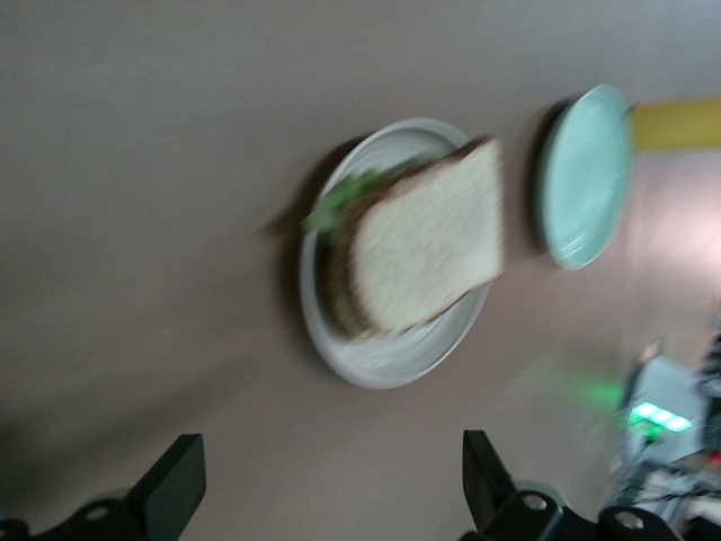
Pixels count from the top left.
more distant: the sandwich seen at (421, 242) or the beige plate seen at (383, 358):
the beige plate
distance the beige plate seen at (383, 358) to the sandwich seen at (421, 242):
11 centimetres
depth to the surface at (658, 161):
71 centimetres
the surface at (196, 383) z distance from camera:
27 centimetres
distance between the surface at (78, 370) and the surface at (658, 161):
83 centimetres
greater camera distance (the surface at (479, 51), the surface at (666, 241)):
the surface at (666, 241)
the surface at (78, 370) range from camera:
22 centimetres
